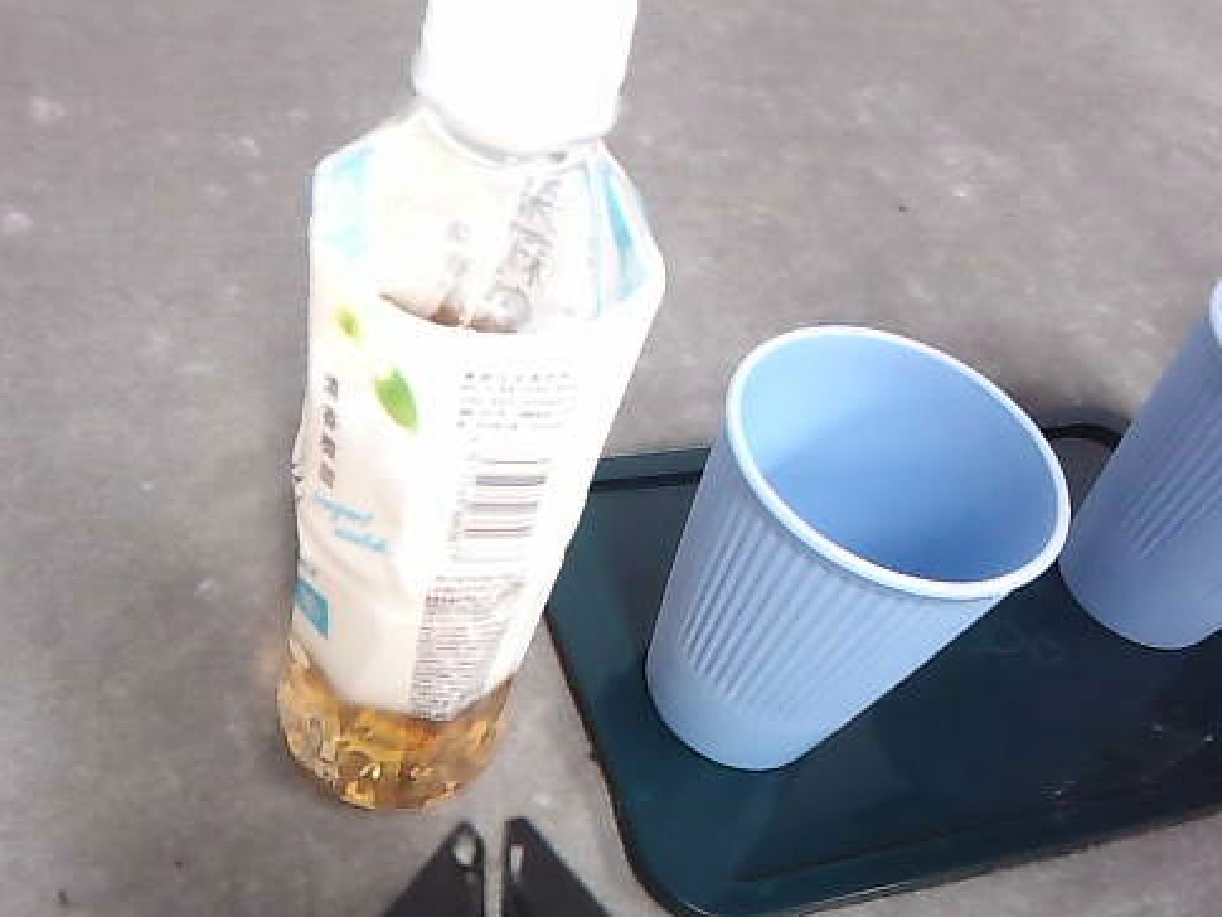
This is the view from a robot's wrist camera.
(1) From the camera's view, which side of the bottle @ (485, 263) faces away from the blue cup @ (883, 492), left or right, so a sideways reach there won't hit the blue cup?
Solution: Left.
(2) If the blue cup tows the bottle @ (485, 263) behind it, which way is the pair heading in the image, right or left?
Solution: Right.
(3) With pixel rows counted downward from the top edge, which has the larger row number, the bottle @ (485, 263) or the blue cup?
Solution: The blue cup.
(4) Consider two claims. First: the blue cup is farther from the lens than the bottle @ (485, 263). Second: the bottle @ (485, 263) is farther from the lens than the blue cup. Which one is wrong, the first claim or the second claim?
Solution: The second claim.
